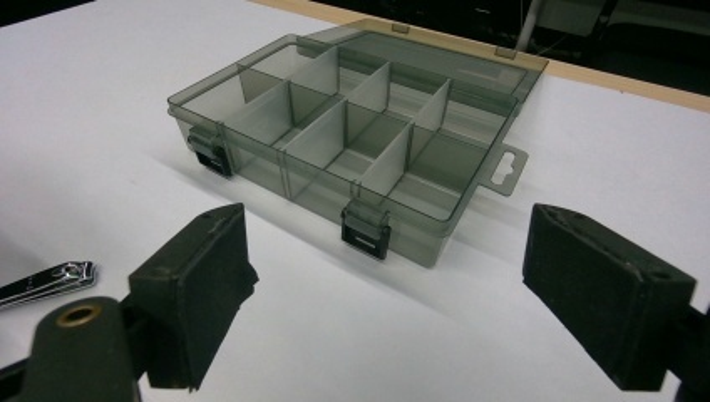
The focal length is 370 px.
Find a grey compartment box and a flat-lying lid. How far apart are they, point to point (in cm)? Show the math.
Grey compartment box: at (359, 116), depth ≈ 23.9 cm
Flat-lying lid: at (504, 71), depth ≈ 34.6 cm
Gap in the image plane ≈ 15.6 cm
Depth gap = 34.6 − 23.9 = 10.7 cm
Straight-line distance = √(gap in the image plane² + depth gap²) = √(15.6² + 10.7²) = 18.9 cm
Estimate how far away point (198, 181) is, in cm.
24.2
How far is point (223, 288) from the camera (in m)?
0.078
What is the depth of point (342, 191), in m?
0.191
